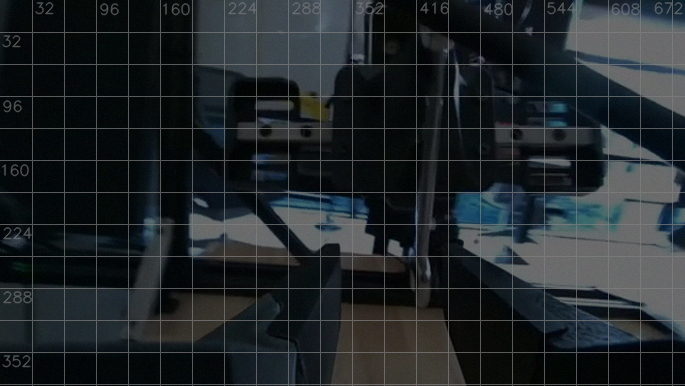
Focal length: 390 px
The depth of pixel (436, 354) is 47 cm.
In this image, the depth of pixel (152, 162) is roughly 51 cm.
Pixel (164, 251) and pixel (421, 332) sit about 35 cm from each other.
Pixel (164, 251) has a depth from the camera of 50 cm.
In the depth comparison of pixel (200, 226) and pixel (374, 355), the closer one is pixel (374, 355).
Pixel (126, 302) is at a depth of 53 cm.
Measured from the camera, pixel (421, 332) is 51 cm away.
